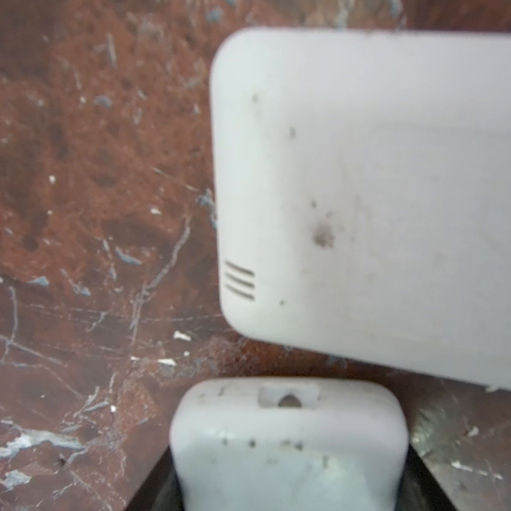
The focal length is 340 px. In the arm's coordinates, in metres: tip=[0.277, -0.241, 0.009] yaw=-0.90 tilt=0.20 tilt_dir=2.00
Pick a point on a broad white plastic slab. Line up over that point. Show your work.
Broad white plastic slab: at (289, 476)
Going straight down, the gripper lands at: (293, 463)
Gap right in the picture ≈ 0.002 m
Gap up in the picture ≈ 0.015 m (measured in the arm's xy plane; from this camera angle, the point appears below the landing spot)
Picture right, in the arm's axes = (cos(yaw), sin(yaw)) = (cos(-0.90), sin(-0.90)) = (0.622, -0.783)
Picture up, in the arm's axes = (-sin(yaw), cos(yaw)) = (0.783, 0.622)
Move = gap right · picture right + gap up · picture up = 0.002 · (0.622, -0.783) + 0.015 · (0.783, 0.622) = (0.013, 0.008) m
Target = tip + move = (0.277, -0.241) + (0.013, 0.008) = (0.290, -0.233) m
Length of the move = √(0.013² + 0.008²) = 0.015 m
Lined up before moving (within 0.02 m)? 0.015 < 0.02, so yes
